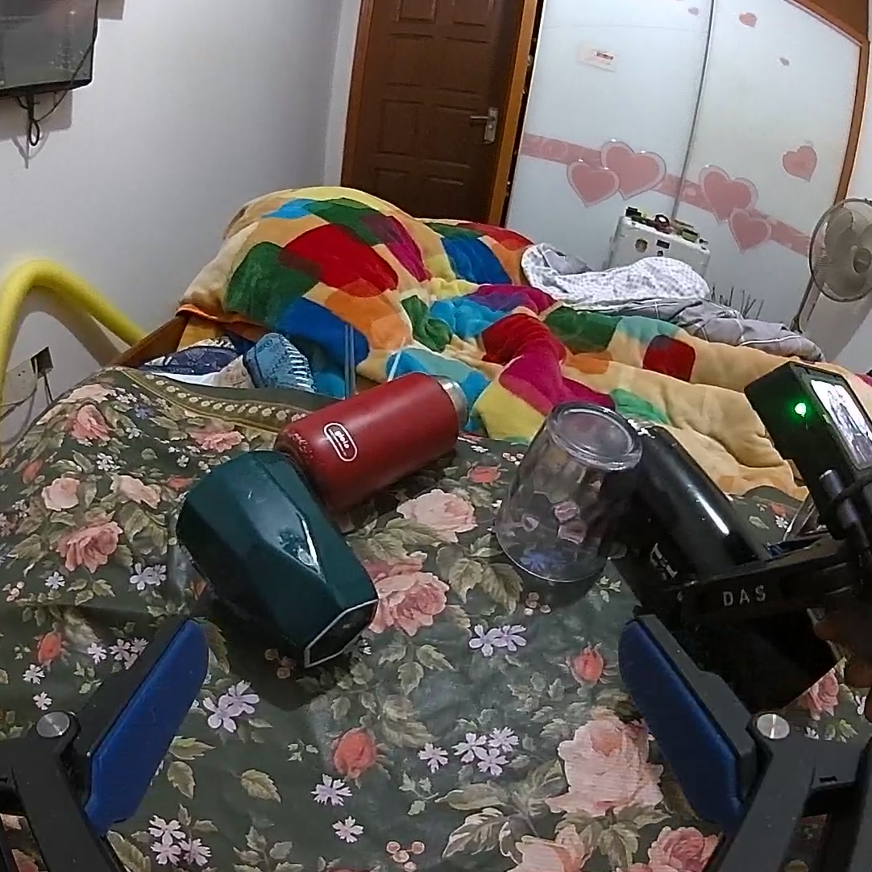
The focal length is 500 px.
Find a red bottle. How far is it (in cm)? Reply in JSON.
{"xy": [373, 438], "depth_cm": 27.7}
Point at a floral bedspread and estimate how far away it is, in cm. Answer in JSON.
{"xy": [445, 817], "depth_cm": 17.1}
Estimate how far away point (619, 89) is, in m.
1.378
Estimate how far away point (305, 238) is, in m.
0.668
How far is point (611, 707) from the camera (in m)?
0.212
